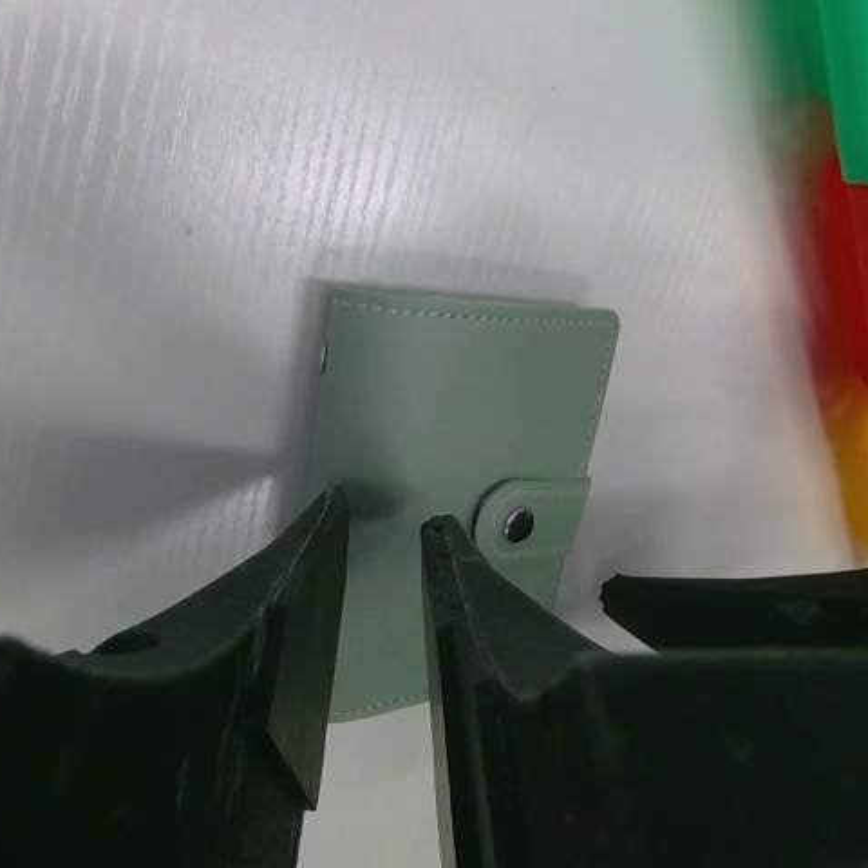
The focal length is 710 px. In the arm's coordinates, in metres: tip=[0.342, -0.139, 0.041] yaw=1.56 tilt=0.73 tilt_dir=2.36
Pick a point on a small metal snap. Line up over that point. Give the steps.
Small metal snap: at (521, 523)
Spot straight below the gripper: (361, 515)
Error right in the picture ≈ 0.040 m
Error up in the picture ≈ -0.011 m
Picture right, in the arm's axes = (cos(yaw), sin(yaw)) = (cos(1.56), sin(1.56)) = (0.011, 1.000)
Picture up, in the arm's axes = (-sin(yaw), cos(yaw)) = (-1.000, 0.011)
Move = error right × picture right + error up × picture up = 0.040 × (0.011, 1.000) + (-0.011) × (-1.000, 0.011) = (0.011, 0.040) m
Goal = tip + move = (0.342, -0.139) + (0.011, 0.040) = (0.353, -0.099) m
Length of the move = √(0.011² + 0.040²) = 0.041 m
Lined up before the move (within 0.02 m)? 0.041 ≥ 0.02, so no
